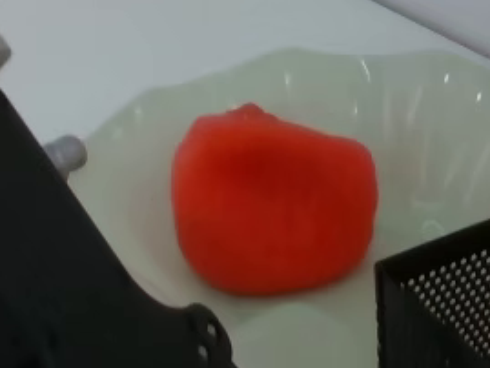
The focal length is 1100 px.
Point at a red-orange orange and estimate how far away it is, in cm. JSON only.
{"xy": [270, 201], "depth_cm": 42.5}
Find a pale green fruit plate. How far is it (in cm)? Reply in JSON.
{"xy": [479, 128], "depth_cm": 49.0}
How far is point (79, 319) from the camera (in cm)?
22.4
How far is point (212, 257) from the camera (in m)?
0.435
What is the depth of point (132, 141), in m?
0.463
